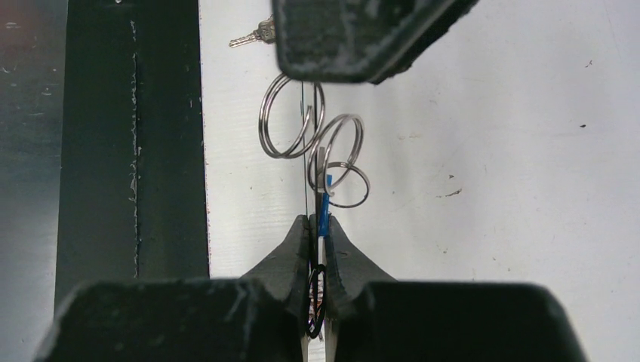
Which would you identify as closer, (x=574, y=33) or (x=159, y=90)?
(x=159, y=90)

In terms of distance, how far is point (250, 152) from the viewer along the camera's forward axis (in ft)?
1.005

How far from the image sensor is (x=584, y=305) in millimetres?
302

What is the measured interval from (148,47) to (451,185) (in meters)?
0.326

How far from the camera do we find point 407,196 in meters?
0.308

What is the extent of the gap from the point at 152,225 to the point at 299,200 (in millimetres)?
134

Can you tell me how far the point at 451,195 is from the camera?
1.021ft

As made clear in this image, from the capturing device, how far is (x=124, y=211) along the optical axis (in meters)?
0.291

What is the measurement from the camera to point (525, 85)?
0.338m

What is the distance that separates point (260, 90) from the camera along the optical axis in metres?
0.318

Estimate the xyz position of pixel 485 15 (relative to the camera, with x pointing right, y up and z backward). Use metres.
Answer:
(0.180, 0.183, -0.351)

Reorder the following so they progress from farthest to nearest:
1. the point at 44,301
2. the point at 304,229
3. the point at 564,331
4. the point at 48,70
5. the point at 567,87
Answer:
the point at 567,87 → the point at 48,70 → the point at 44,301 → the point at 304,229 → the point at 564,331

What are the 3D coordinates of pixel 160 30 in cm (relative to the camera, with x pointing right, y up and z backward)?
(-16.0, 15.3, -32.3)

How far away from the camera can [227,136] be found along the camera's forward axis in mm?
307

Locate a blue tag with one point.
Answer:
[325, 202]

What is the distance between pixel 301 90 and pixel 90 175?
0.210 meters

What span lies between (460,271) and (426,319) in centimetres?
30.1

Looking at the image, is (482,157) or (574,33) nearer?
(482,157)
